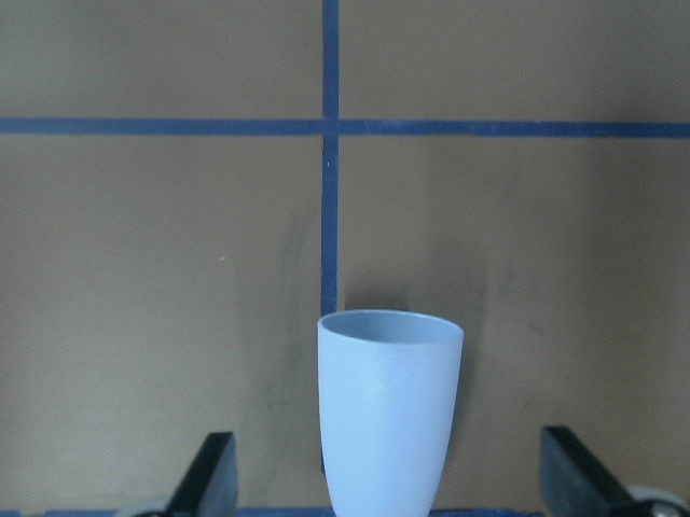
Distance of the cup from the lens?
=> I'd say 243 mm.
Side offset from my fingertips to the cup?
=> I'd say 8 mm to the right.
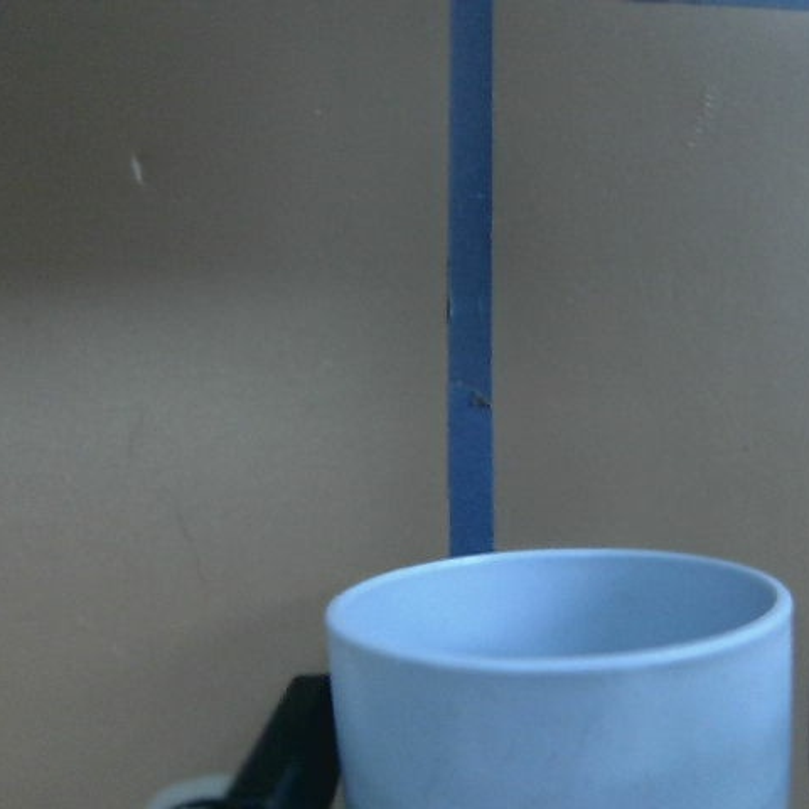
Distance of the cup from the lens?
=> I'd say 114 mm.
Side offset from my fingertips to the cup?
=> I'd say 5 mm to the left.
